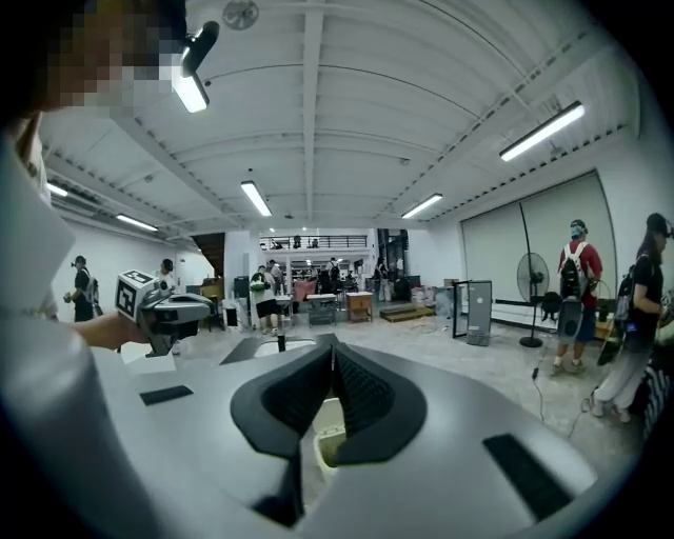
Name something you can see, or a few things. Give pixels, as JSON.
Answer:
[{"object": "trash bin", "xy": [330, 436]}]

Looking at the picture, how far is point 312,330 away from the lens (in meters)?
3.62

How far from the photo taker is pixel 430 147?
5.345ft

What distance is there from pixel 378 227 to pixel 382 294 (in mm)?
2244

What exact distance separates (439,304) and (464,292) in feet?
4.48

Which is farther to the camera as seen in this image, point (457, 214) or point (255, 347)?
point (457, 214)

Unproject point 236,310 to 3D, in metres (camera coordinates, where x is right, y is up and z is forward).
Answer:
(-2.355, -0.976, 3.335)

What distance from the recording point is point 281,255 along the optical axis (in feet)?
16.37

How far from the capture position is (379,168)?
218.8cm

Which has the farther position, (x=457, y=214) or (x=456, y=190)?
(x=457, y=214)

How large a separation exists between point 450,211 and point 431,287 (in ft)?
7.64

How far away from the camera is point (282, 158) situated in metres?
1.86

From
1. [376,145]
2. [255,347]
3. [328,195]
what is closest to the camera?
[255,347]

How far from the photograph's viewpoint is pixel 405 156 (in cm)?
185.6

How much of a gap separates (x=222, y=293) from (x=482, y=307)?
5.74 m

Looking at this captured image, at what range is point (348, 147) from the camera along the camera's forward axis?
1.75 meters

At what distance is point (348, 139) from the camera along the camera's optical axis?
1600 mm

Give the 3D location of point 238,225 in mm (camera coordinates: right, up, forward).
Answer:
(-2595, 1132, 3765)
